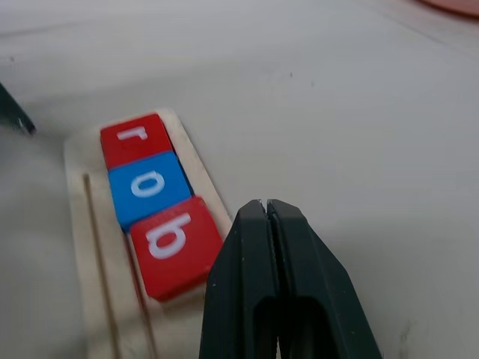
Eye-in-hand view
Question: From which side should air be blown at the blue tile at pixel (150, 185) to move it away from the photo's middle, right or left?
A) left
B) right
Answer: B

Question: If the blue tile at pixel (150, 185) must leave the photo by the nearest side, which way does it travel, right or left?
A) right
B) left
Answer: B

